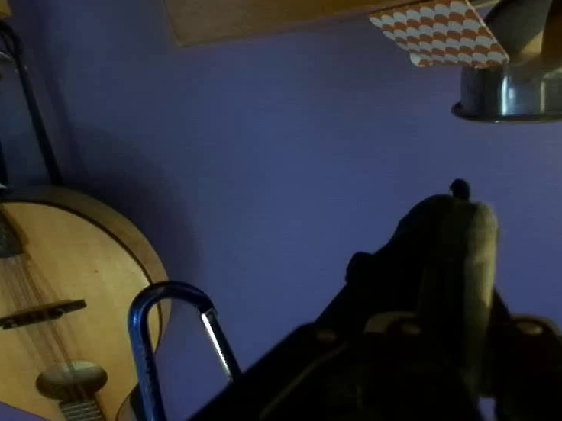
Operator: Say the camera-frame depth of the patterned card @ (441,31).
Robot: about 33.3 cm
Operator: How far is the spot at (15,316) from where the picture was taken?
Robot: about 66.1 cm
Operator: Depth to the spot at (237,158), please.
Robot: about 68.0 cm
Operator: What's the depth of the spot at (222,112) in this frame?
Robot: about 66.8 cm
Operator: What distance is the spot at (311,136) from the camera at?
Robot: about 65.6 cm
